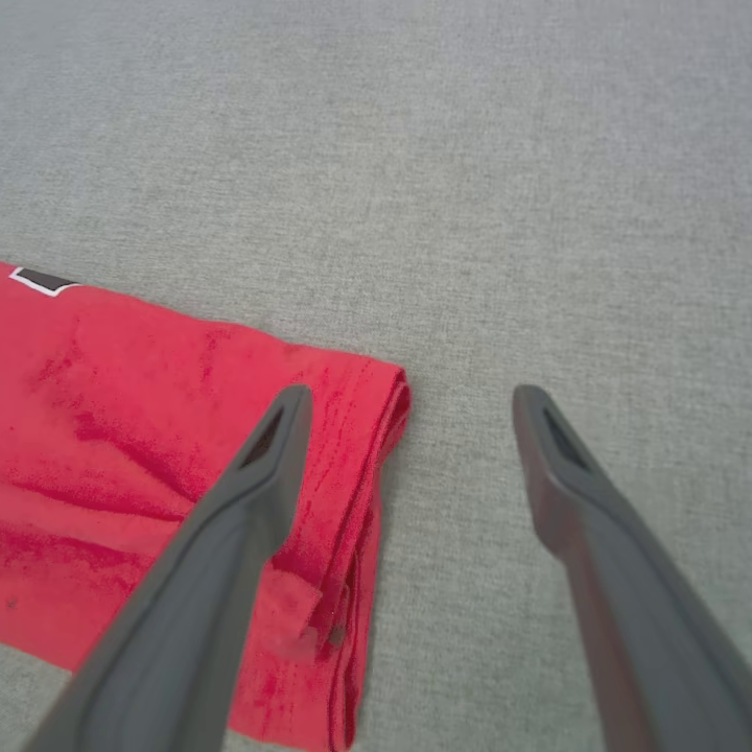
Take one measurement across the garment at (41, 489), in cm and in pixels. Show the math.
Actual size ~ 13.2 cm
Endpoints: (2, 642), (93, 287)
Size in pixels = sqrt((93 - 2)**2 + (642 - 287)**2) = 366 px
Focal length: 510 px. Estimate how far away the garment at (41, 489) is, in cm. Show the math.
Depth = focal length * actual size / size in pixels = 510 * 13.2 / 366 = 18.4 cm
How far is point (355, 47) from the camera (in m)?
0.265
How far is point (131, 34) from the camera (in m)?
0.307
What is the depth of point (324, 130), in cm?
23.9
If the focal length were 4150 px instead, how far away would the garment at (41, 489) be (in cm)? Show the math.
Depth = focal length * actual size / size in pixels = 4150 * 13.2 / 366 = 149.7 cm
